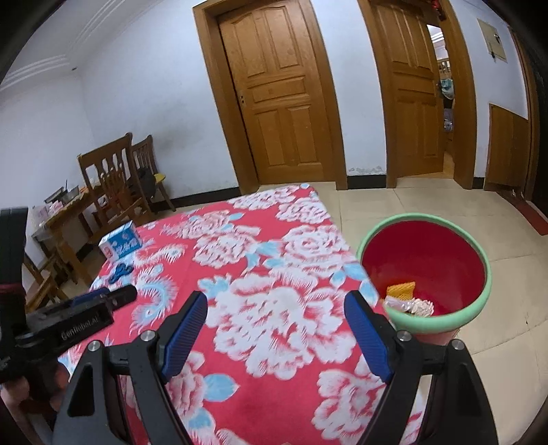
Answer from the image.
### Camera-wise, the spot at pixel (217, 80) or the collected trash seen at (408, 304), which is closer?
The collected trash seen at (408, 304) is closest.

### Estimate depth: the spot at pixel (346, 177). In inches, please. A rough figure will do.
Maybe 65 in.

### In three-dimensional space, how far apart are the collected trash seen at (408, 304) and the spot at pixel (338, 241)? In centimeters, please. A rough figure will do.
The distance is about 28 cm.

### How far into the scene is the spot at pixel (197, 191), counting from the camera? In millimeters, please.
2097 mm.

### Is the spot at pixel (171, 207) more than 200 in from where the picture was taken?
No.

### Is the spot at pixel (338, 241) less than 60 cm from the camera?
Yes.

